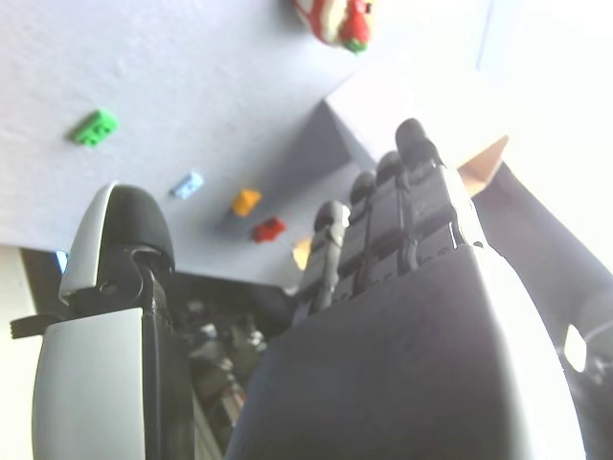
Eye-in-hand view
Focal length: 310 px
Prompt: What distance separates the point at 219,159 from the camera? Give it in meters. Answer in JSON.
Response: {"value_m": 0.378}

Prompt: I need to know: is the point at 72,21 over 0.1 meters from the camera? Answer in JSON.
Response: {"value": true}

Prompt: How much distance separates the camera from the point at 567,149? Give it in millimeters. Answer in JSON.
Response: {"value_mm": 490}

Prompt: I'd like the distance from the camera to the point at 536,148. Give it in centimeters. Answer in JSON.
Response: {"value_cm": 53.5}

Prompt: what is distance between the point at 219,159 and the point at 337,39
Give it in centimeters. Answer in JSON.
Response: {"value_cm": 19.2}

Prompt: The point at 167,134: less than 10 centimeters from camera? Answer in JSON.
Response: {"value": false}

